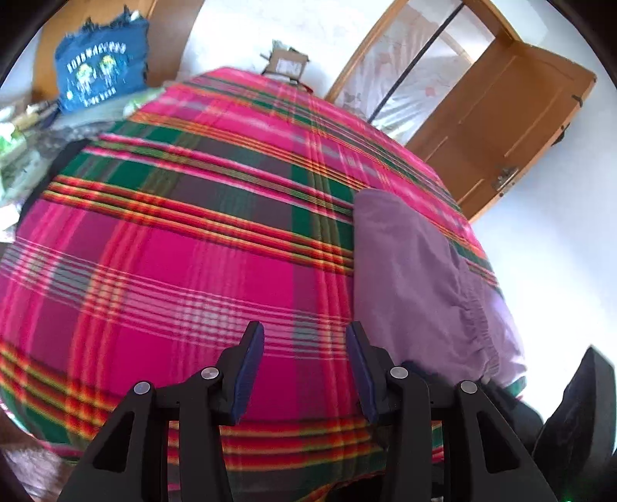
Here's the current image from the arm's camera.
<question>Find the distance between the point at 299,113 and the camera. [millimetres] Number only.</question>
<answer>388</answer>
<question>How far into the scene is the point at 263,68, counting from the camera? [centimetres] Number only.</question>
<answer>93.1</answer>
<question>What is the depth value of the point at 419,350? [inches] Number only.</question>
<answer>6.3</answer>
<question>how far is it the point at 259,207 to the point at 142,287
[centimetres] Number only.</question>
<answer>11.9</answer>
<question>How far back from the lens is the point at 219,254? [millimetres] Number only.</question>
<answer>157</answer>
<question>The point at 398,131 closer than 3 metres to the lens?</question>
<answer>Yep</answer>
